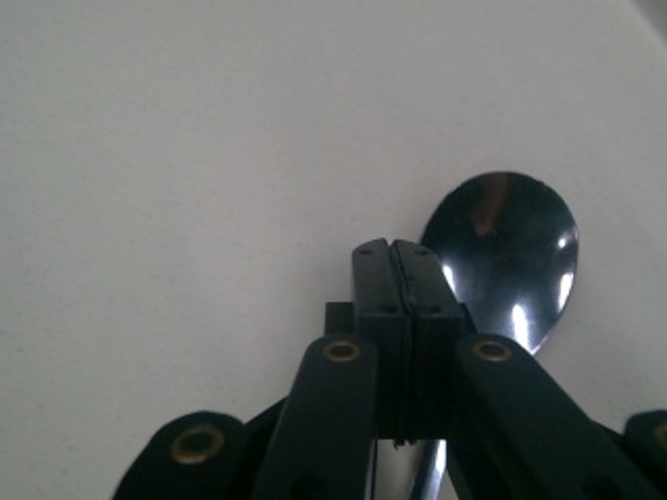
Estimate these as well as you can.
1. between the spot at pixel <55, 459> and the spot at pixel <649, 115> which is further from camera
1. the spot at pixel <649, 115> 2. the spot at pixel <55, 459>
1.
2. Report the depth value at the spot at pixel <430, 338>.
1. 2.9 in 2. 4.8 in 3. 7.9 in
1.
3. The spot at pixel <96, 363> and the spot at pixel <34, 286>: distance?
1.1 in
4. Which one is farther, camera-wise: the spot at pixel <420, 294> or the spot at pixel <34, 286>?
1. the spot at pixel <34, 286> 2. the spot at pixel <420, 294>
1.
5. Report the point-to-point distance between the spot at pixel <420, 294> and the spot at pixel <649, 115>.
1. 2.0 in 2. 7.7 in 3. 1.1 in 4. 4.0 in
4.
